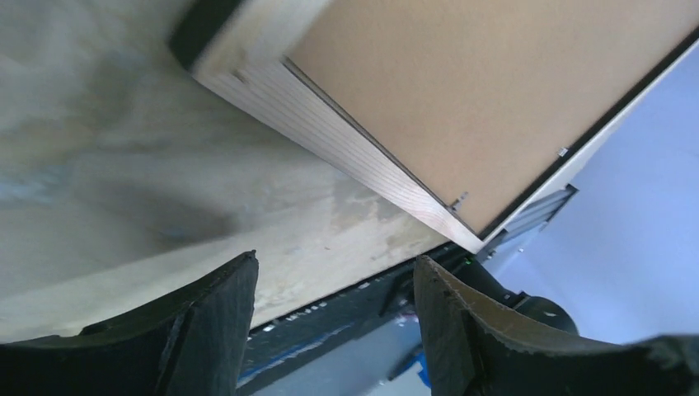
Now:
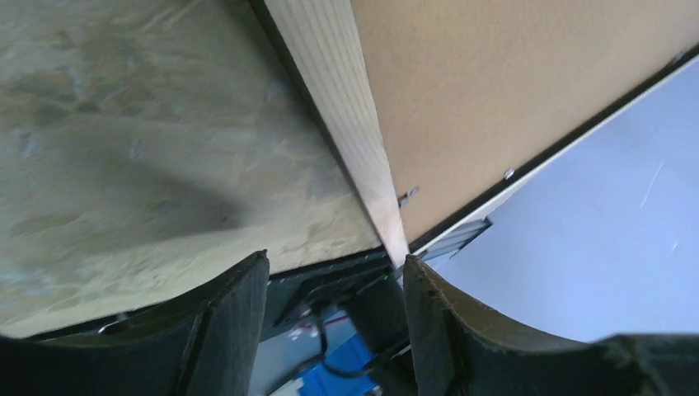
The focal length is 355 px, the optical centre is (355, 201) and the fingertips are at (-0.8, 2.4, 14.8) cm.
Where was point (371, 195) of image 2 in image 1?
[420, 214]
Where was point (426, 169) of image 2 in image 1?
[467, 179]
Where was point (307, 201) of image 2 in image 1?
[380, 223]
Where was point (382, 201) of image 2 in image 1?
[433, 214]
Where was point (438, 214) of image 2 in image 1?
[500, 203]
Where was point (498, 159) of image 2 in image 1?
[542, 147]
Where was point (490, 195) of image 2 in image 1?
[549, 175]
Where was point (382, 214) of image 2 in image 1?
[437, 222]
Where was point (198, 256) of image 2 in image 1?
[315, 274]
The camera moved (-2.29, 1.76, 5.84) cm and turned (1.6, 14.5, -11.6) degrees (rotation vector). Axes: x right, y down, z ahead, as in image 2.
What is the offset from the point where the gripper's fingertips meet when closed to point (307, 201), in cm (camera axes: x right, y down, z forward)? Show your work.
In image 1: (380, 223)
Lens distortion: small
With the camera's turn undone = (380, 223) rotated by (-1.6, -14.5, 11.6) degrees = (284, 229)
Shift in y = 229 - 201 = 28 px
Pixels from centre = 229 - 201 = 28 px
Depth = (focal length · move down - pixels from centre · move ahead) / shift = (355 · 1.76 - 28 · 5.84) / 28 = (624.8 - 163.52) / 28 = 461.28 / 28 = 16.5 cm
Right of the camera = (x - centre x) · depth / focal length = (307 - 355) · 16.5 / 355 = -2.2 cm
Down from the camera = (y - centre y) · depth / focal length = (201 - 201) · 16.5 / 355 = 0.0 cm
Offset = (right, down, depth) - fingertips = (-2.2, 0.0, 16.5) - (-0.8, 2.4, 14.8) = (-1.4, -2.4, 1.7) cm
Between the fingers? no
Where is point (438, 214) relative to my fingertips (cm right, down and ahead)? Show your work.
In image 1: (500, 203)
Lens distortion: small
With the camera's turn undone = (500, 203) rotated by (-1.6, -14.5, 11.6) degrees = (400, 231)
Shift in x = 400 - 438 = -38 px
Pixels from centre = 400 - 355 = 45 px
Depth = (focal length · move right - pixels from centre · move ahead) / shift = (355 · (-2.29) - 45 · 5.84) / (-38) = (-812.95 - 262.8) / (-38) = -1075.75 / (-38) = 28.3 cm
Right of the camera = (x - centre x) · depth / focal length = (438 - 355) · 28.3 / 355 = 6.6 cm
Down from the camera = (y - centre y) · depth / focal length = (214 - 201) · 28.3 / 355 = 1.0 cm
Offset = (right, down, depth) - fingertips = (6.6, 1.0, 28.3) - (-0.8, 2.4, 14.8) = (7.4, -1.4, 13.5) cm
Between the fingers? no
